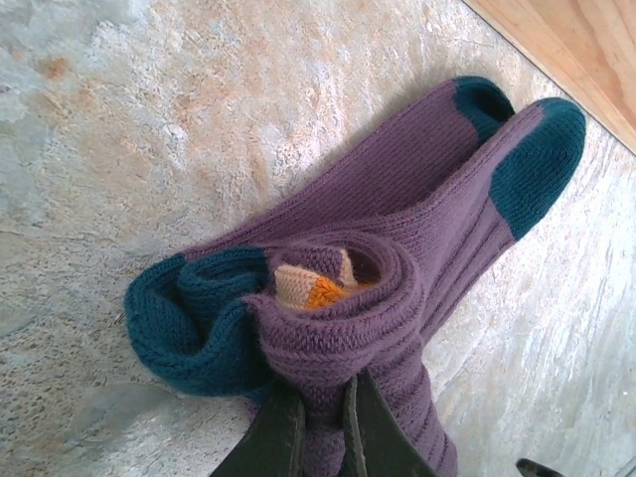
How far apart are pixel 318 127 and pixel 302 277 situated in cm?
5.5

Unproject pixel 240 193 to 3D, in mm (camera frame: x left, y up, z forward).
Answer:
(20, 13, 105)

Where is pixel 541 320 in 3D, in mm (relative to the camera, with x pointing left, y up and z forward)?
(-137, -49, 237)

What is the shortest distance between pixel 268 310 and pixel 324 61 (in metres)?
0.080

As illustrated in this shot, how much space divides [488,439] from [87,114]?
0.235m

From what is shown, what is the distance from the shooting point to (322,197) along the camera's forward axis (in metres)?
0.115

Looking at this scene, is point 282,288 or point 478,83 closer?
point 282,288

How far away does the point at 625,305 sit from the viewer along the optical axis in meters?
0.350

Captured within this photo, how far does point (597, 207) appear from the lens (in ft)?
0.907

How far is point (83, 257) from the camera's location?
84mm

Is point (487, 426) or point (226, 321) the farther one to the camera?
point (487, 426)

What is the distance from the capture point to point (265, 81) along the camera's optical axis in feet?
0.347

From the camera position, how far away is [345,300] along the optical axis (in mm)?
77

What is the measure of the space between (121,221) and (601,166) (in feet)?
1.024

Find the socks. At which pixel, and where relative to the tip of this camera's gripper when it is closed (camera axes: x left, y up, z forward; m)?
(417, 189), offset (-0.031, 0.049, 0.031)

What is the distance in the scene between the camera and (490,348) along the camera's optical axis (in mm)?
200

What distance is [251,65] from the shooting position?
0.337 ft

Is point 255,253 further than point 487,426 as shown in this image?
No
